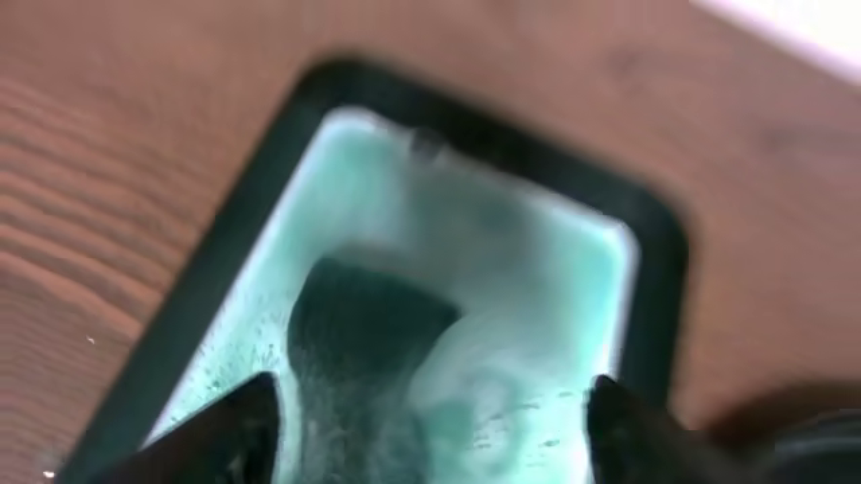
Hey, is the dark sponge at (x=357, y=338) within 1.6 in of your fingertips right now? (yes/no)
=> No.
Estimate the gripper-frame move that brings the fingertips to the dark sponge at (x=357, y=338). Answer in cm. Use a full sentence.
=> The TCP reaches the dark sponge at (x=357, y=338) after a tool-frame translation of 3.3 cm left, 4.9 cm down and 8.2 cm forward.
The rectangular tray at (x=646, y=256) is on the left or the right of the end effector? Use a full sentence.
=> The rectangular tray at (x=646, y=256) lies to the gripper's right.
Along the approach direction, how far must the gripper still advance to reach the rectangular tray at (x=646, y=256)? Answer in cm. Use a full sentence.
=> The forward distance from the fingertips along the approach axis to the rectangular tray at (x=646, y=256) is 12.4 cm.
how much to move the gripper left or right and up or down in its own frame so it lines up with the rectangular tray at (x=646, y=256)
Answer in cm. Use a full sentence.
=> Aligning the claw with the rectangular tray at (x=646, y=256) in the end effector's frame takes 10.7 cm right and 3.0 cm down.
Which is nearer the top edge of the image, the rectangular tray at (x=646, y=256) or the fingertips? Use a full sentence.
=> The rectangular tray at (x=646, y=256) is nearer the top of the image than the fingertips.
